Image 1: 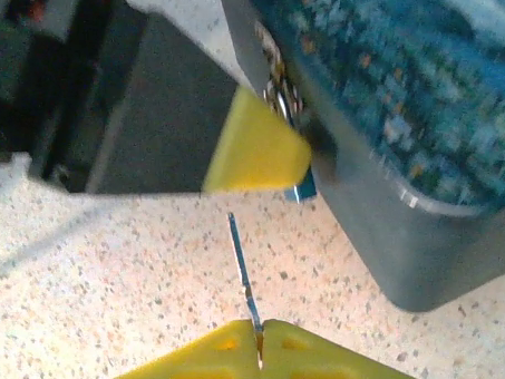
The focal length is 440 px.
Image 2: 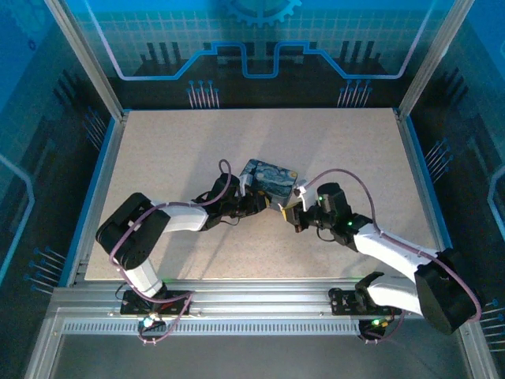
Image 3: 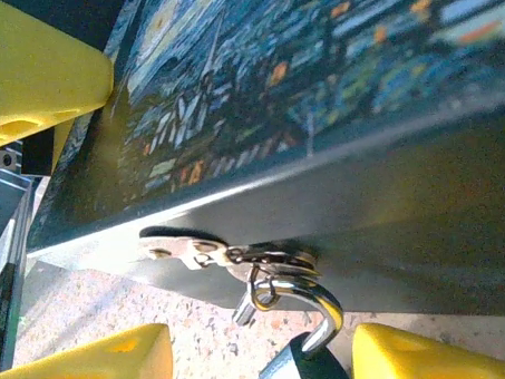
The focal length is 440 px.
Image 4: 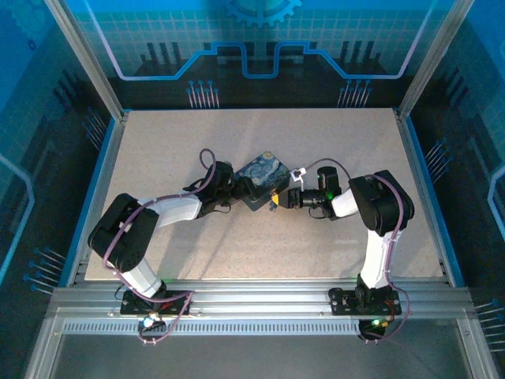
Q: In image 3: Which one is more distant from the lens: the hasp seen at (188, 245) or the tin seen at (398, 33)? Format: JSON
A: {"answer": "hasp"}
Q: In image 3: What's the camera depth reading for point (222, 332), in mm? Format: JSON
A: {"answer_mm": 165}
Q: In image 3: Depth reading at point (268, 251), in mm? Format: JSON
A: {"answer_mm": 76}
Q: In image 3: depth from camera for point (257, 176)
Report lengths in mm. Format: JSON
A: {"answer_mm": 50}
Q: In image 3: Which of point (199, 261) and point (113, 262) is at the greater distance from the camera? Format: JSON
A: {"answer": "point (113, 262)"}
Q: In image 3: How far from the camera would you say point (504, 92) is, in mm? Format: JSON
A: {"answer_mm": 30}
